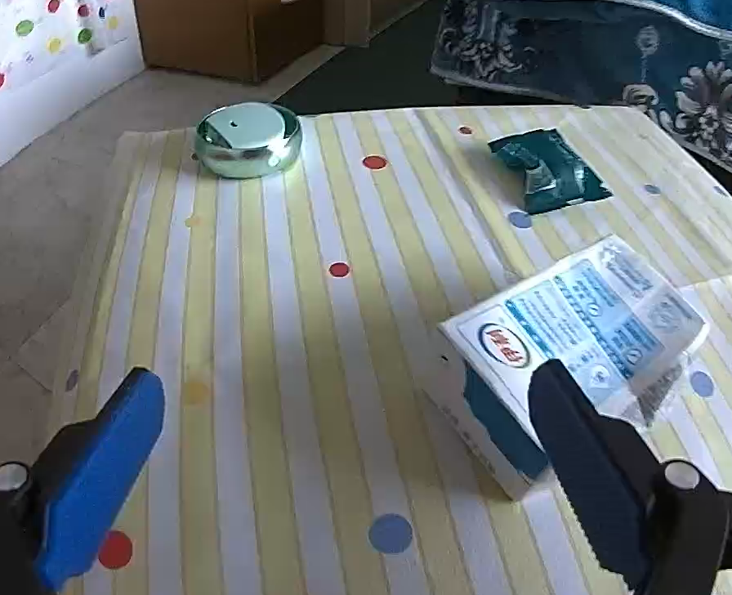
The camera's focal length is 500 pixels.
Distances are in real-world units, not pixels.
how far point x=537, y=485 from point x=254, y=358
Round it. 12 centimeters
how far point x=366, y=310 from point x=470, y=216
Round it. 9 centimeters
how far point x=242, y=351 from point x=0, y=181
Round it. 117 centimeters
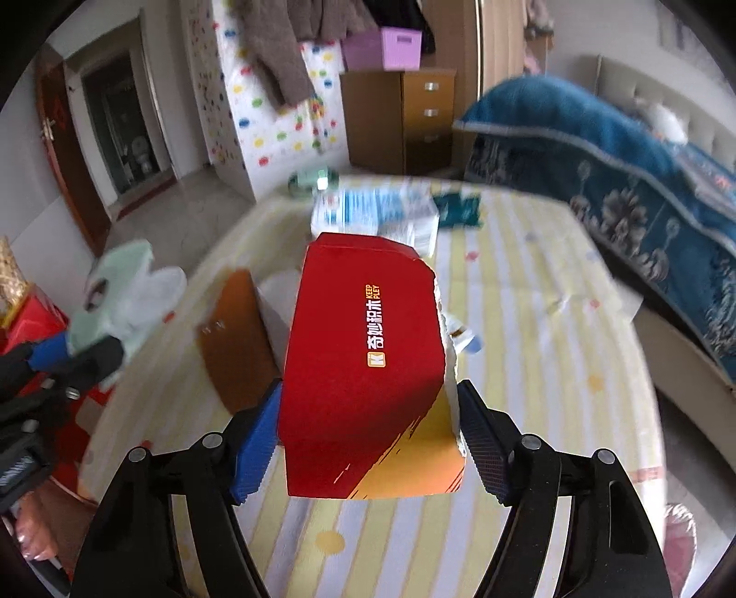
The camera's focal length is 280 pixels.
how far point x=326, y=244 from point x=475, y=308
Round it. 11 centimeters
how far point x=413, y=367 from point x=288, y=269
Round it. 17 centimeters
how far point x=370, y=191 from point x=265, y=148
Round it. 121 centimeters
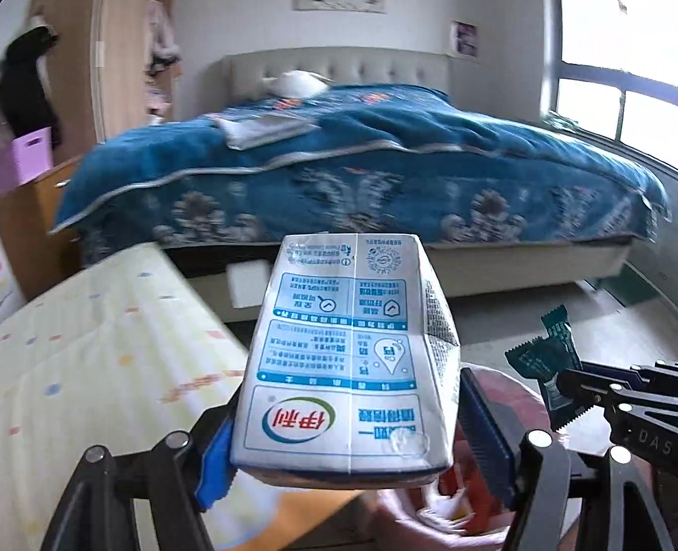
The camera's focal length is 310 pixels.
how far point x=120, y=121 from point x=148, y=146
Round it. 132 centimeters
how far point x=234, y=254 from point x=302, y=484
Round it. 57 centimeters
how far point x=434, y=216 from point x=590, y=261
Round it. 67 centimeters
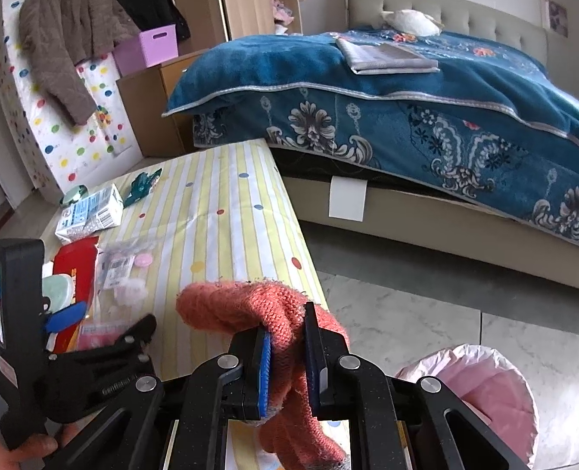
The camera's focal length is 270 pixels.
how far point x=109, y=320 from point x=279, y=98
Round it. 46 centimeters
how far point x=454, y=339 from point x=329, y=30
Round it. 243 centimeters
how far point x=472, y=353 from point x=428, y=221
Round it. 34 centimeters
